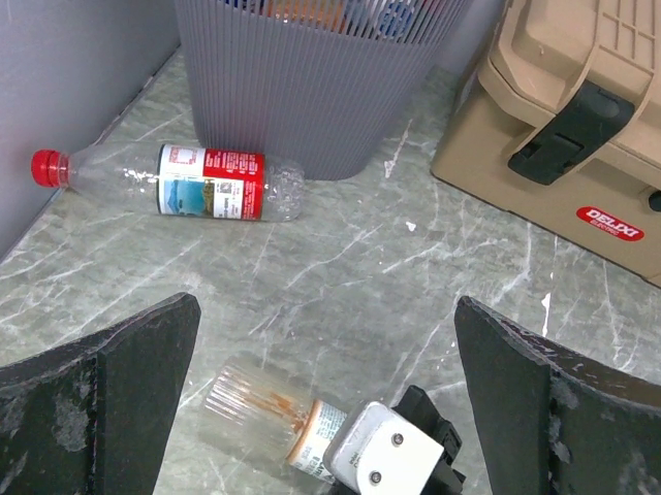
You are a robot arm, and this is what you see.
From the camera, the spot at pixel (326, 274) is more distant than the spot at pixel (293, 50) by 0.127 m.
Of the spot at pixel (525, 384) and the spot at pixel (561, 96), the lower depth value goes to the spot at pixel (525, 384).
The z-distance from the camera to the spot at pixel (563, 45) is 0.347 m.
